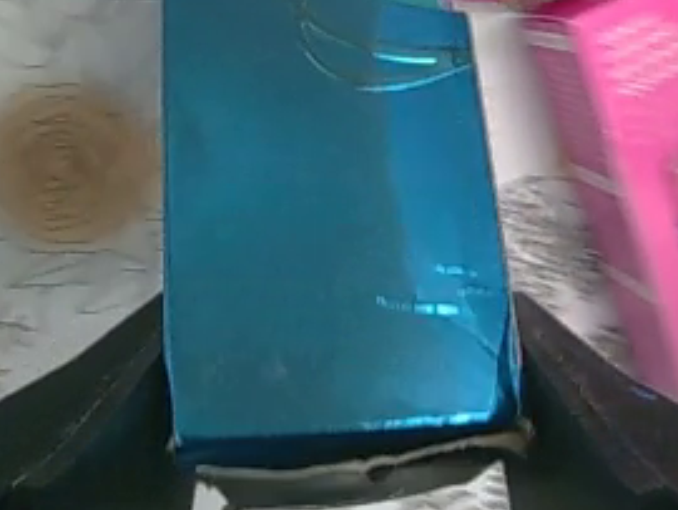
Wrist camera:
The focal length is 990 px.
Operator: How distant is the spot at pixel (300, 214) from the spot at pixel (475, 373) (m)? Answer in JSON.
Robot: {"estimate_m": 0.027}
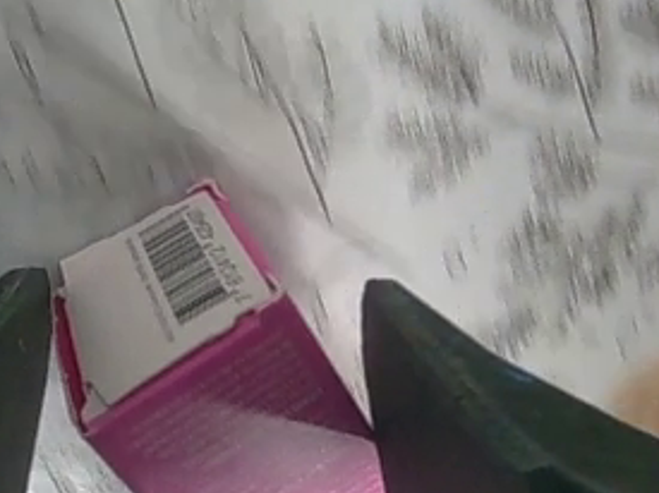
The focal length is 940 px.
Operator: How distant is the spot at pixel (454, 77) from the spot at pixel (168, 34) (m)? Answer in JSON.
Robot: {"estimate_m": 0.054}
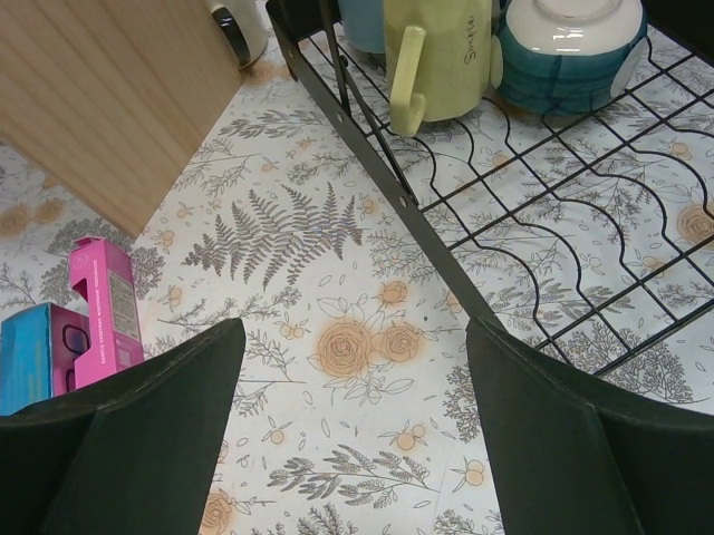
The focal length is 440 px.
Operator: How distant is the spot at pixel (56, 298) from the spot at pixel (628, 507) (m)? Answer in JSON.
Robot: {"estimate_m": 0.443}
